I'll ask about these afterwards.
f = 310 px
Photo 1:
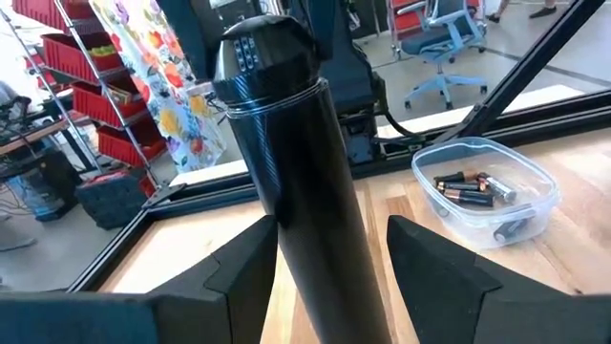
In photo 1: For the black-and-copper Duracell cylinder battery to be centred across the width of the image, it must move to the left.
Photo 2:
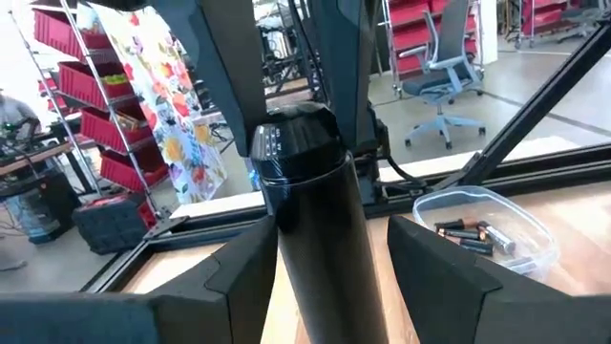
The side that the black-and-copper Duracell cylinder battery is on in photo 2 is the right.
